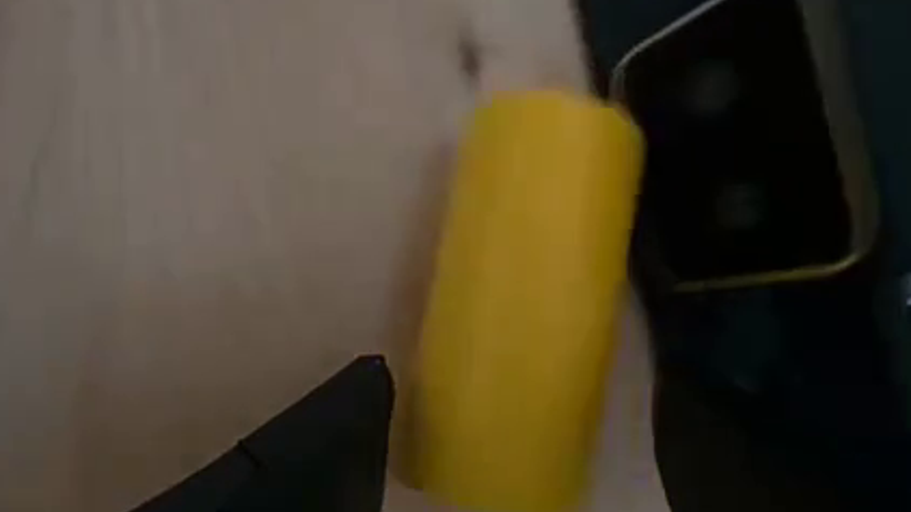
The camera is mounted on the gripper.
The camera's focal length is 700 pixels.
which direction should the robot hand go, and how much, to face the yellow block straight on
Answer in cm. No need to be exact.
left: 0 and up: 1

